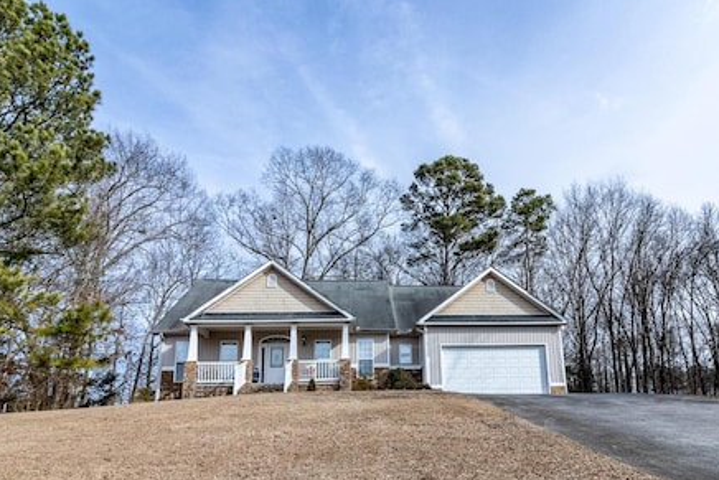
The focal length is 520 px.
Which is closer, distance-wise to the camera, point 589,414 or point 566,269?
point 589,414

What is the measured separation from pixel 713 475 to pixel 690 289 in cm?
2562

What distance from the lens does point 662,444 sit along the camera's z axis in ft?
22.6

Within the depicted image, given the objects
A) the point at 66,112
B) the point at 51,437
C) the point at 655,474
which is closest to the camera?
the point at 655,474

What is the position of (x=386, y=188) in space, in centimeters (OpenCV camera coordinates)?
(164, -286, 2998)

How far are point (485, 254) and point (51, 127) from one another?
20930 millimetres

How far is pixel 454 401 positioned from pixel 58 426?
26.9 ft

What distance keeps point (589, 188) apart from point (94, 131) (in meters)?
24.8

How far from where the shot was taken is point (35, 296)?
13713mm

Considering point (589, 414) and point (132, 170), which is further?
point (132, 170)

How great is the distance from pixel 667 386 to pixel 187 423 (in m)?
27.6

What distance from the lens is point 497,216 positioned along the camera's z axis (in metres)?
28.3

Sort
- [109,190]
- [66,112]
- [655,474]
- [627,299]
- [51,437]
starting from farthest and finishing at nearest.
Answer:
1. [627,299]
2. [109,190]
3. [66,112]
4. [51,437]
5. [655,474]

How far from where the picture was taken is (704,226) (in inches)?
1034

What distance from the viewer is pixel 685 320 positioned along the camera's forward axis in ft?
89.7

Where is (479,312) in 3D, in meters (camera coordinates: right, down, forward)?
(4.41, 2.68, 18.52)

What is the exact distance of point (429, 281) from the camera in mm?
29273

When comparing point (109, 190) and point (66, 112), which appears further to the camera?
point (109, 190)

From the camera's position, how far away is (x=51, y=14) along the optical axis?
14.7 meters

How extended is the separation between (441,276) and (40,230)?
1965cm

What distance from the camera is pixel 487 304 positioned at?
18.7 m

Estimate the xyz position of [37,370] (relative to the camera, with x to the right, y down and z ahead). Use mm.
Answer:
(-10095, 4141, 16478)

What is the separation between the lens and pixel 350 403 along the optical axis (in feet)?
38.6
